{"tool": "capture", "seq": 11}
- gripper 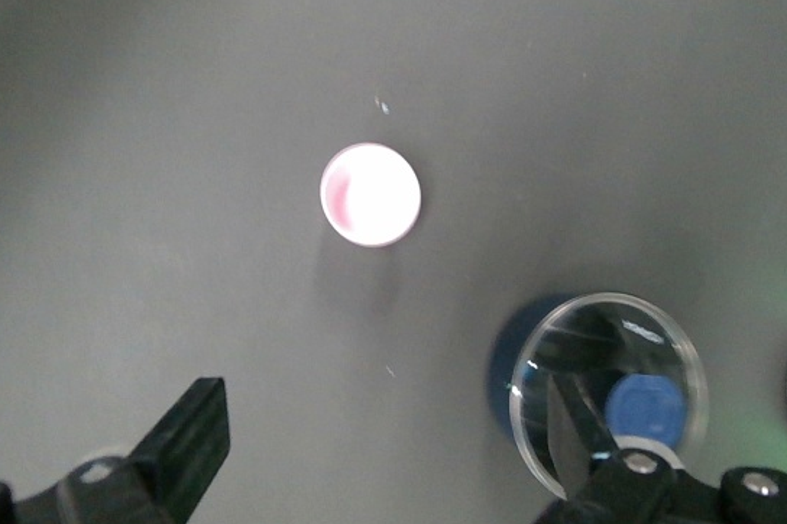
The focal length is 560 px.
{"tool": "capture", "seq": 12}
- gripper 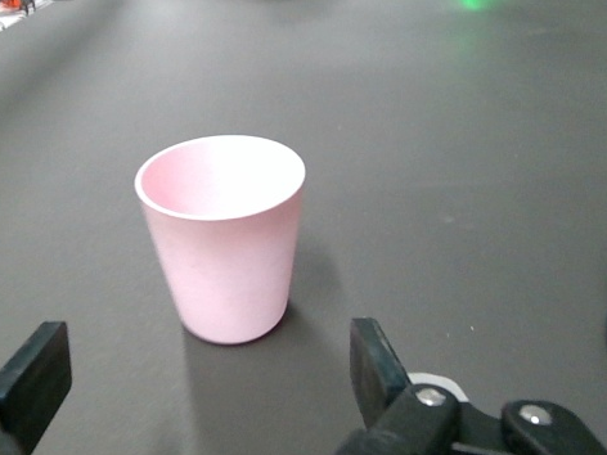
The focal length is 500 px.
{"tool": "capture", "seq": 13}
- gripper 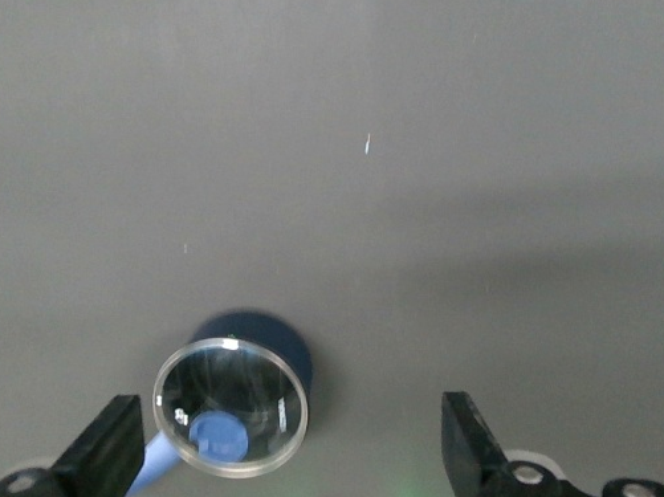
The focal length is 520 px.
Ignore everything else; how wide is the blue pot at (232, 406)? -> 169mm
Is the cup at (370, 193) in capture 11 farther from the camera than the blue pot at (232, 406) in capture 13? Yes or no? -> no
